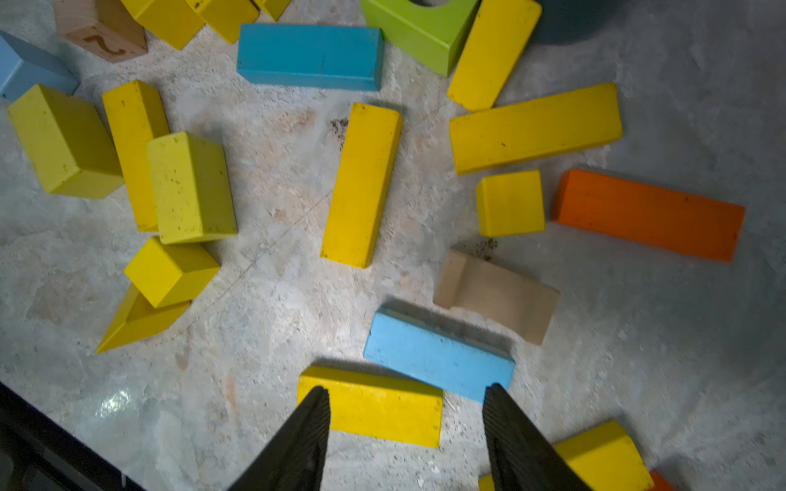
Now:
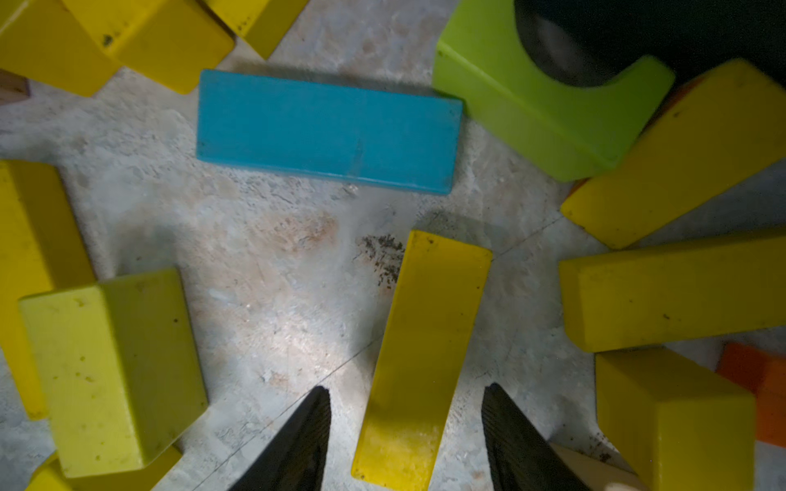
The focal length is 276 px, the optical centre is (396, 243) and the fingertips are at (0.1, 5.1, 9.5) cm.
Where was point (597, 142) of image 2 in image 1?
[443, 36]
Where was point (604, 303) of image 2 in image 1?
[466, 139]
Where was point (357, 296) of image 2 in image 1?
[327, 158]
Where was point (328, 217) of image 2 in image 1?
[310, 109]
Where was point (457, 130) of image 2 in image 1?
[377, 44]
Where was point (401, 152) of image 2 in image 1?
[348, 60]
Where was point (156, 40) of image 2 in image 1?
[219, 8]
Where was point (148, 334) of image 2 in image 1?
[207, 171]
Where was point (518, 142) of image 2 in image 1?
[415, 51]
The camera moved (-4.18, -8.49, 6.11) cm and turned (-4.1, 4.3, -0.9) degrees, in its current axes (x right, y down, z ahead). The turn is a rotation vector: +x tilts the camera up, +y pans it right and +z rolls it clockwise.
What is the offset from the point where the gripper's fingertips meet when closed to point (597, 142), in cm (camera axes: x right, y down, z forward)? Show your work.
In image 1: (443, 36)
Lens distortion: small
Without the rotation = (443, 36) rotated by (4.1, -4.3, 0.9) degrees = (428, 6)
Parallax in x = 428 - 597 = -169 px
Pixels from centre = 428 - 396 = 32 px
Depth = (focal length * move right - pixels from centre * move ahead) / parallax = (276 * (-4.18) - 32 * 6.11) / (-169) = (-1153.68 - 195.52) / (-169) = -1349.2 / (-169) = 8.0 cm
Right of the camera ~ 5.8 cm
Down from the camera ~ -2.7 cm
Offset = (right, down, depth) - fingertips = (5.8, -2.7, 8.0) - (0.1, 5.1, 9.5) = (5.7, -7.8, -1.5) cm
Between the fingers? no
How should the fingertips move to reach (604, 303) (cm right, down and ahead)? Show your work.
In image 1: (466, 139)
Lens distortion: small, but non-square pixels can throw off triangulation
Estimated depth ~ 9.4 cm
Right of the camera ~ 7.1 cm
Down from the camera ~ 1.9 cm
Offset = (right, down, depth) - fingertips = (7.1, 1.9, 9.4) - (0.1, 5.1, 9.5) = (7.0, -3.2, -0.1) cm
Between the fingers? no
